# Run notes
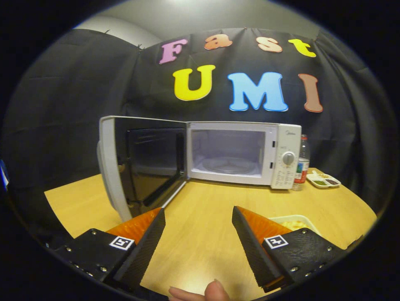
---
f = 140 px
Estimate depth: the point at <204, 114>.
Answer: The image puts the point at <204, 114> at a depth of 82.5 cm.
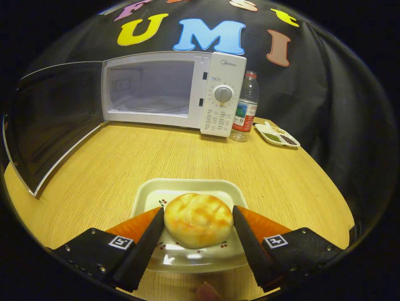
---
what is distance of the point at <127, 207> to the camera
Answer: Along the camera's viewing axis, the point at <127, 207> is 15.9 cm out.
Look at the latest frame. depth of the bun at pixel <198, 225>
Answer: The camera sees the bun at pixel <198, 225> at a depth of 10.8 cm.
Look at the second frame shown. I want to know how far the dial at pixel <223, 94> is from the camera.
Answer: In camera coordinates, the dial at pixel <223, 94> has a depth of 28.4 cm.
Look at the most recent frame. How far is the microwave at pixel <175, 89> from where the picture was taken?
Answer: The microwave at pixel <175, 89> sits 33.1 cm from the camera.
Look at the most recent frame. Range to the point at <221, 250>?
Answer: Seen from the camera, the point at <221, 250> lies at a depth of 11.6 cm.
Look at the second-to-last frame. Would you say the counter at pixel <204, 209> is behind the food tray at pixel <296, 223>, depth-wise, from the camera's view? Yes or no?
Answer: Yes.
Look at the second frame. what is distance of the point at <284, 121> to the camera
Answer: The distance between the lens and the point at <284, 121> is 66.2 cm.
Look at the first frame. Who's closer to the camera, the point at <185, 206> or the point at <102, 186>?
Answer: Comparing the point at <185, 206> and the point at <102, 186>, the smaller distance from the camera belongs to the point at <185, 206>.
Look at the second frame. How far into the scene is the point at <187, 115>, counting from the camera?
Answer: In camera coordinates, the point at <187, 115> has a depth of 36.1 cm.
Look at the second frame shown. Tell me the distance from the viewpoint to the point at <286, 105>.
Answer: The range from the camera to the point at <286, 105> is 60.9 cm.
